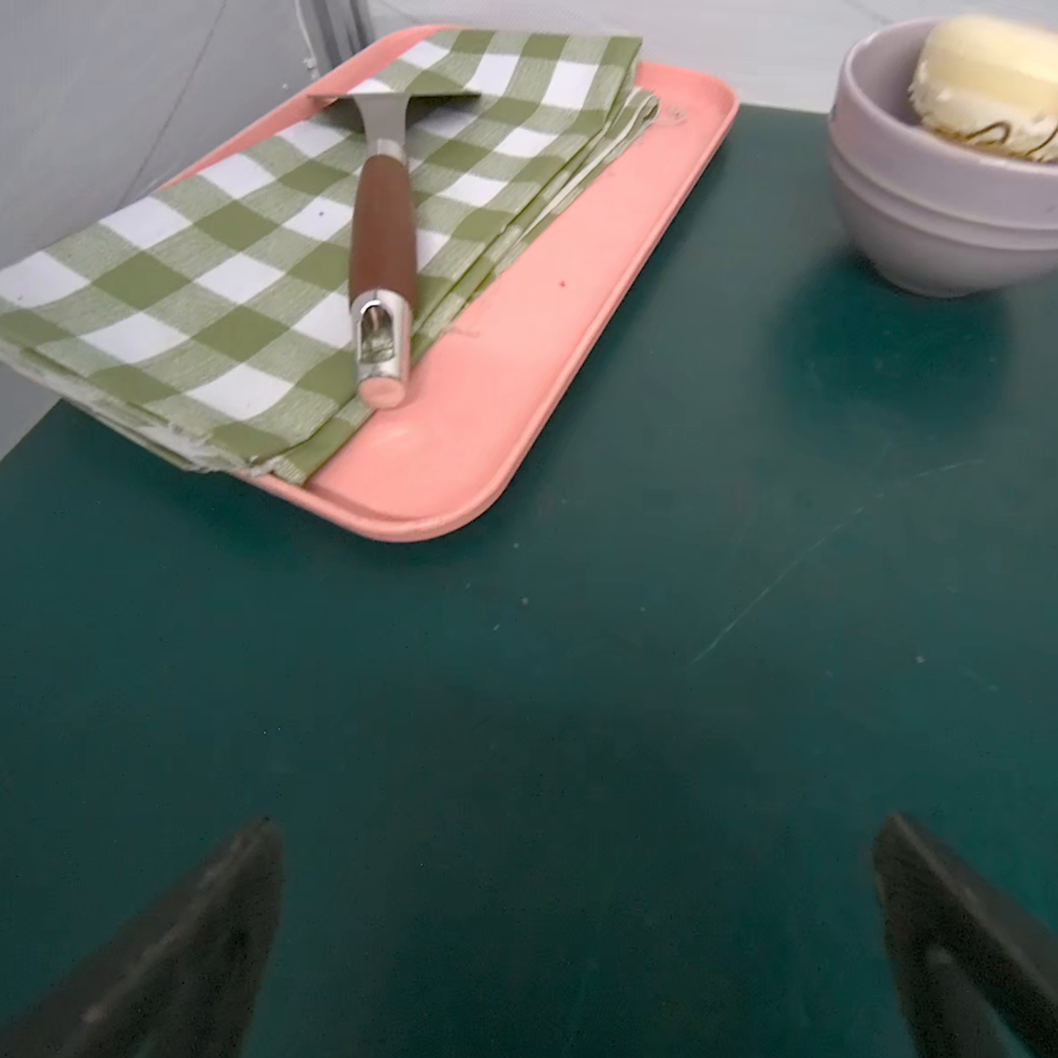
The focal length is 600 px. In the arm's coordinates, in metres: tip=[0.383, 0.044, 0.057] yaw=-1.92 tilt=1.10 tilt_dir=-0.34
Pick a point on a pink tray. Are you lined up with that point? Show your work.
Pink tray: at (428, 463)
Going straight down, the gripper lands at: (583, 900)
Gap right in the image ≈ -0.050 m
Gap up in the image ≈ 0.114 m
Image right, in the arm's axes = (cos(yaw), sin(yaw)) = (cos(-1.92), sin(-1.92)) = (-0.342, -0.940)
Image up, in the arm's axes = (-sin(yaw), cos(yaw)) = (0.940, -0.342)
Move = gap right · image right + gap up · image up = -0.050 · (-0.342, -0.940) + 0.114 · (0.940, -0.342) = (0.124, 0.008) m
Goal = tip + move = (0.383, 0.044) + (0.124, 0.008) = (0.507, 0.052) m
Length of the move = √(0.124² + 0.008²) = 0.124 m
Lined up (within 0.02 m)? 0.124 ≥ 0.02, so no
